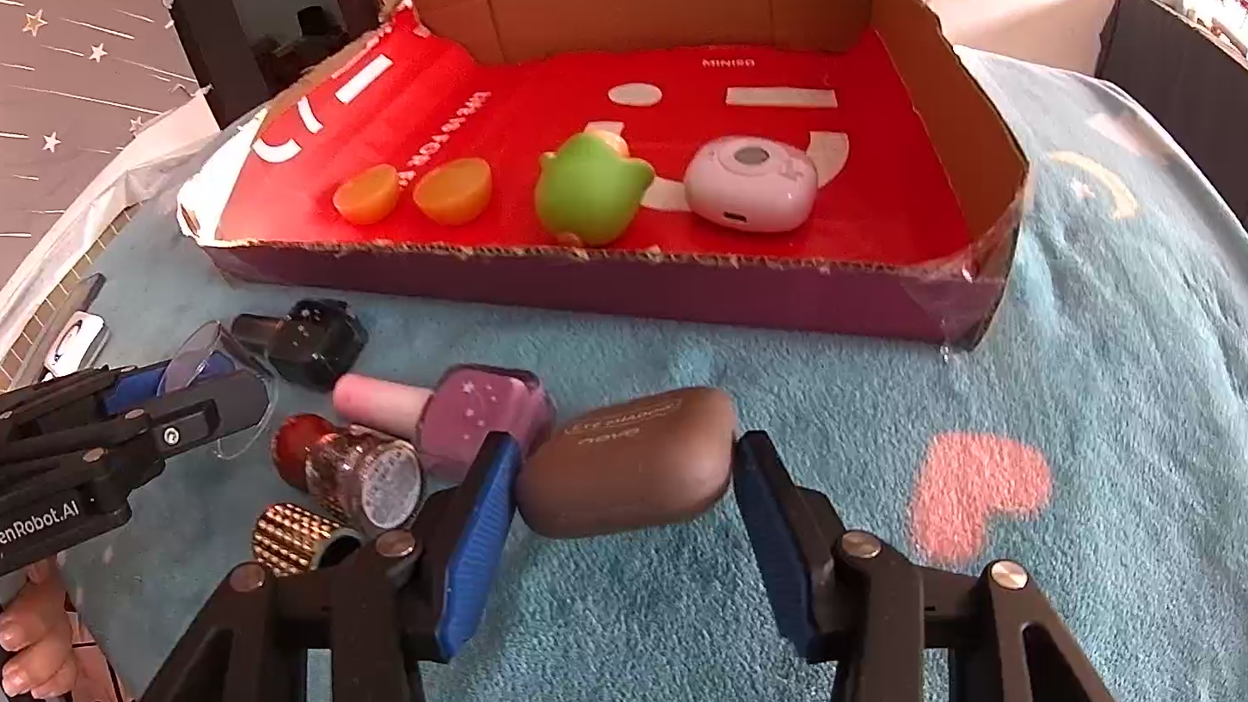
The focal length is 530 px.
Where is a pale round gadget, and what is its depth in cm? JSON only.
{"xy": [749, 187], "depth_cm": 18.2}
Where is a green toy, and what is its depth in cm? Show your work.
Position in the image: (590, 200)
Edges: (543, 226), (630, 155)
Apparent span = √((630 - 543)² + (226 - 155)²) = 112 px
Real span ≈ 4.2 cm
Depth = focal length × real span / apparent span = 530 × 4.2 / 112 = 19.9 cm
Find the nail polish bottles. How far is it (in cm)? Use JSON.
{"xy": [444, 410], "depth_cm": 14.4}
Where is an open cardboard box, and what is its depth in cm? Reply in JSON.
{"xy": [951, 144], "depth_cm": 15.5}
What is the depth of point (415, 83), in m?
0.34
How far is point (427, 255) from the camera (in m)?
0.16
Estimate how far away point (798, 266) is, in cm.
12.8
